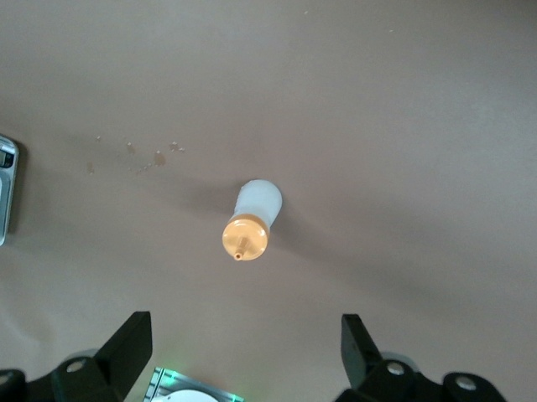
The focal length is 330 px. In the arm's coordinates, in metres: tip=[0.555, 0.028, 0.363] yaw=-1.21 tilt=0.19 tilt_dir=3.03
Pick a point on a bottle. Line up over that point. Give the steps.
Bottle: pixel (247, 232)
Going straight down, the gripper lands at: (281, 175)
Offset right in the image: about -0.032 m
Offset up in the image: about -0.035 m
Image right, in the arm's axes = (cos(yaw), sin(yaw)) = (cos(-1.21), sin(-1.21)) = (0.353, -0.936)
Image up, in the arm's axes = (-sin(yaw), cos(yaw)) = (0.936, 0.353)
Move = offset right * image right + offset up * image up = -0.032 * (0.353, -0.936) + (-0.035) * (0.936, 0.353) = (-0.044, 0.018) m
Target = tip + move = (0.555, 0.028) + (-0.044, 0.018) = (0.511, 0.046) m
Distance to move = sqrt((-0.044)^2 + 0.018^2) = 0.048 m
Lined up before moving (within 0.02 m)? 0.048 >= 0.02, so no
